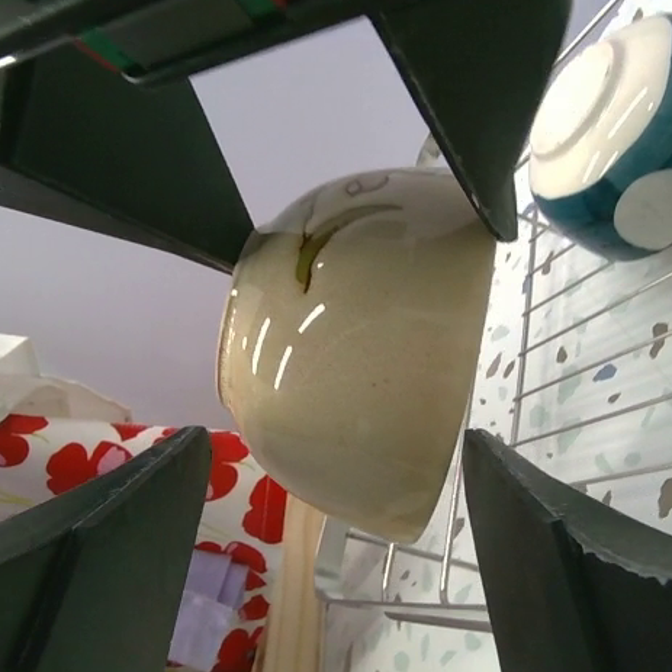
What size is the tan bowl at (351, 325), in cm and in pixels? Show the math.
Real span ~ 8.7 cm
Edges: (310, 502), (391, 171)
Span in the image = sqrt((391 - 310)**2 + (502 - 171)**2) = 341 px
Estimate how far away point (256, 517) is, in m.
0.362
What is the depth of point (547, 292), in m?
0.389
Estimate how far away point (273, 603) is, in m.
0.433
